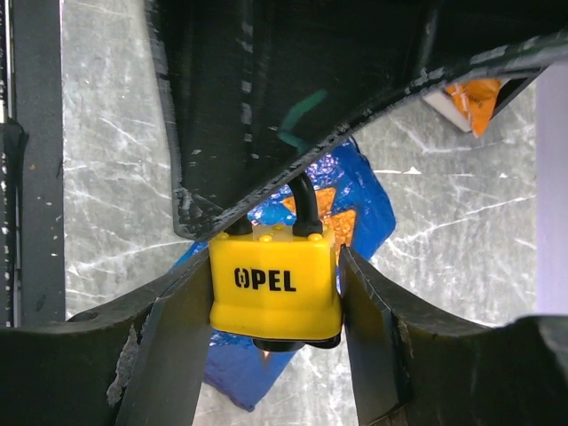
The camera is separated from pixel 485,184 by 551 millimetres.
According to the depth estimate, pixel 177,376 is 95 millimetres from the camera.
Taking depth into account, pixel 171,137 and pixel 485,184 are 571 millimetres apart.
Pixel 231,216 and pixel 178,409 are 55 millimetres apart.
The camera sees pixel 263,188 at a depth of 93 millimetres.
